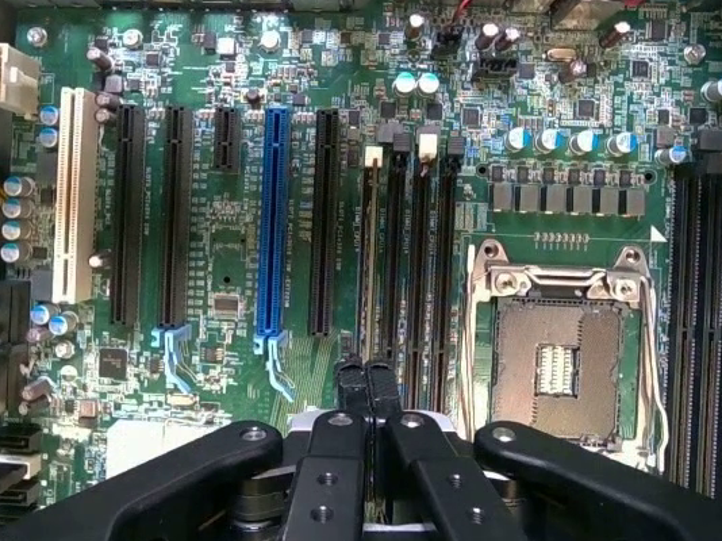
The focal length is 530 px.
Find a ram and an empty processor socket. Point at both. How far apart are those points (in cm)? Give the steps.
Ram: at (369, 249), depth ≈ 21.4 cm
Empty processor socket: at (559, 364), depth ≈ 21.1 cm
Gap in the image plane ≈ 8.8 cm
Depth gap = 21.4 - 21.1 = 0.3 cm
Straight-line distance = sqrt(gap in the image plane^2 + depth gap^2) = sqrt(8.8^2 + 0.3^2) = 8.8 cm
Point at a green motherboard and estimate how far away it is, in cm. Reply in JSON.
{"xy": [227, 264], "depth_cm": 22.1}
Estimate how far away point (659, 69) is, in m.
0.212
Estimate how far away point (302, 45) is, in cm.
22.0
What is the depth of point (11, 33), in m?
0.226
